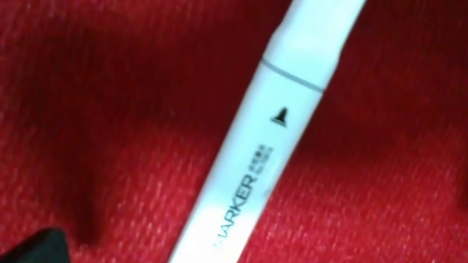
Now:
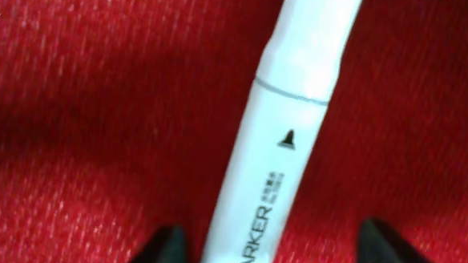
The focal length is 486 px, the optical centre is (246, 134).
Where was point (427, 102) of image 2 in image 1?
[424, 83]
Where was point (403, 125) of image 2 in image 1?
[401, 105]
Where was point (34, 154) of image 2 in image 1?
[61, 134]
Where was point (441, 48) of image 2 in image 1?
[437, 32]
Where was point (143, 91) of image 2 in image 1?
[159, 76]
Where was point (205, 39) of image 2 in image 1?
[216, 27]
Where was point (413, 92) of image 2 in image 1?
[410, 74]
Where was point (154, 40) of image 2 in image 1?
[169, 28]
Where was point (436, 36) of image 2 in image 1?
[431, 21]
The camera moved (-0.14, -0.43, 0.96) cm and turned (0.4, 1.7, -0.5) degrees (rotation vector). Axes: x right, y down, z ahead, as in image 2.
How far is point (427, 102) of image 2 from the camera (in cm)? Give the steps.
Same point in image 1: (424, 83)
Lens distortion: small
Without the rotation = (424, 83) rotated by (-0.4, -1.7, 0.5) degrees = (408, 88)
Disparity in x = 408 - 427 = -19 px
Pixels from centre = 408 - 246 = 162 px
Depth = (focal length * move right - pixels from centre * move ahead) / disparity = (486 * (-0.14) - 162 * 0.96) / (-19) = (-68.04 - 155.52) / (-19) = -223.56 / (-19) = 11.8 cm
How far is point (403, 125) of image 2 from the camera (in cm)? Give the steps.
Same point in image 1: (401, 105)
Lens distortion: small
Without the rotation = (401, 105) rotated by (-0.4, -1.7, 0.5) degrees = (385, 110)
Disparity in x = 385 - 403 = -18 px
Pixels from centre = 385 - 246 = 139 px
Depth = (focal length * move right - pixels from centre * move ahead) / disparity = (486 * (-0.14) - 139 * 0.96) / (-18) = (-68.04 - 133.44) / (-18) = -201.48 / (-18) = 11.2 cm
